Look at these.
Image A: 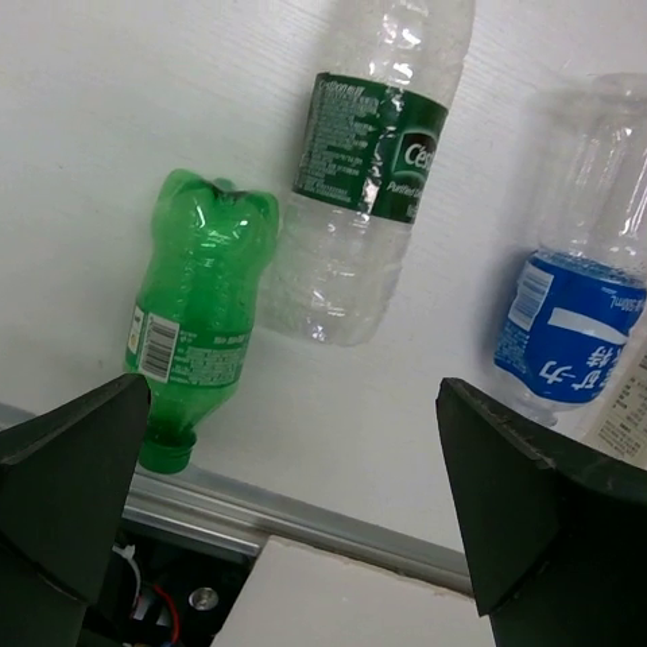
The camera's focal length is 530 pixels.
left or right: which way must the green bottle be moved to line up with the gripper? Right.
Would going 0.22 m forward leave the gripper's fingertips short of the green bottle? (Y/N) N.
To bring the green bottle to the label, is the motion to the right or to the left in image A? Right.
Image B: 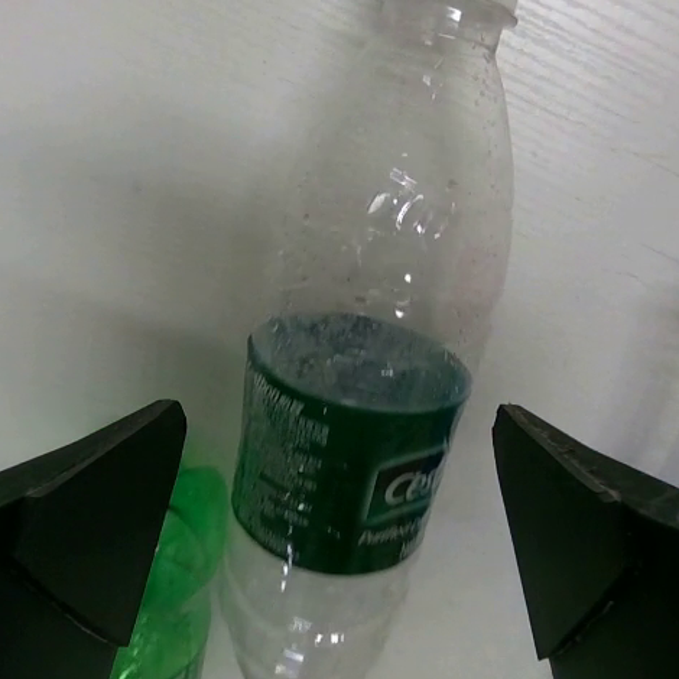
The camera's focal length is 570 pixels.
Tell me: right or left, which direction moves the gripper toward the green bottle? Left.
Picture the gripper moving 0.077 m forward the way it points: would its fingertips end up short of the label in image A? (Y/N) Y.
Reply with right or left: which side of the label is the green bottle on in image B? Left.
